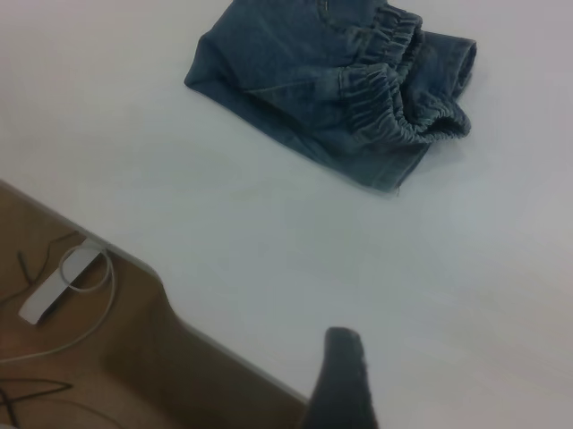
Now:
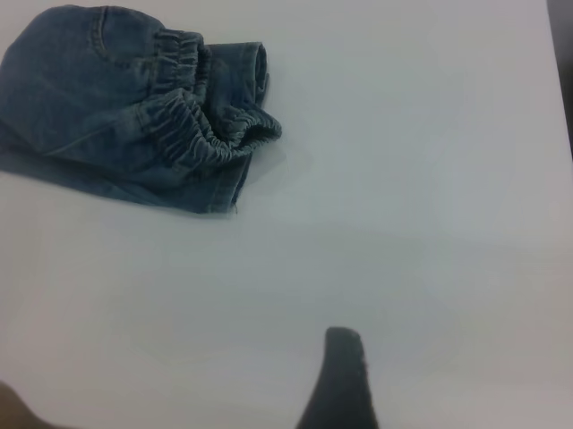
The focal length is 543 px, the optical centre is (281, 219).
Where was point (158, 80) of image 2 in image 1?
[366, 51]
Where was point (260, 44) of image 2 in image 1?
[475, 42]
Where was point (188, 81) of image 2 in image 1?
[394, 59]
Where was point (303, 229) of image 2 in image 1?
[456, 233]
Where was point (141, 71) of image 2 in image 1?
[354, 39]
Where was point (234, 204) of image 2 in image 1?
[398, 186]
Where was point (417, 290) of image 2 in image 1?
[558, 333]
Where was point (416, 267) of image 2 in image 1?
[565, 310]
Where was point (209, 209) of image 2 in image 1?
[373, 184]
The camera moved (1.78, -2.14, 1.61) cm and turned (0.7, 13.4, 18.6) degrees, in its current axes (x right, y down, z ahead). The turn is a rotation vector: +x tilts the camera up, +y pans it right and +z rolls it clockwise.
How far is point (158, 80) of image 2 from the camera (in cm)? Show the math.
Same point in image 1: (366, 51)
Lens distortion: small
With the camera's turn undone = (366, 51) rotated by (-0.7, -13.4, -18.6) degrees = (183, 60)
Disparity in x = 183 - 158 = 25 px
Pixels from centre = 183 - 281 = -98 px
Depth = (focal length * move right - pixels from centre * move ahead) / disparity = (543 * 1.78 - (-98) * 1.61) / 25 = (966.54 - (-157.78)) / 25 = 1124.32 / 25 = 45.0 cm
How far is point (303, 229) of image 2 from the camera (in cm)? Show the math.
Same point in image 1: (456, 233)
Lens distortion: small
With the camera's turn undone = (456, 233) rotated by (-0.7, -13.4, -18.6) degrees = (322, 205)
Disparity in y = 205 - 229 = -24 px
Pixels from centre = 205 - 219 = -14 px
Depth = (focal length * move down - pixels from centre * move ahead) / disparity = (543 * (-2.14) - (-14) * 1.61) / (-24) = (-1162.02 - (-22.54)) / (-24) = -1139.48 / (-24) = 47.5 cm
